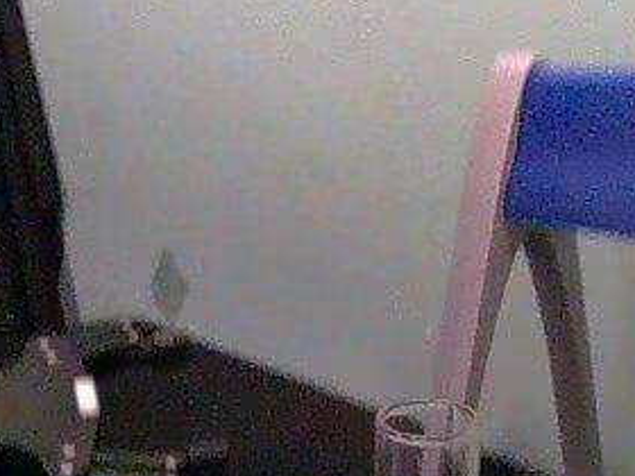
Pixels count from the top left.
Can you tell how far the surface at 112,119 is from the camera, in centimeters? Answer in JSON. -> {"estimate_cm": 89.5}
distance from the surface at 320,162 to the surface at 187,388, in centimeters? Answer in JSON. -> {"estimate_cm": 22.6}
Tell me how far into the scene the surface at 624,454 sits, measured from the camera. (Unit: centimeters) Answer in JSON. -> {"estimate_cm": 51.8}
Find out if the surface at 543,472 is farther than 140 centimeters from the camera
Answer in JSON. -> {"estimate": false}
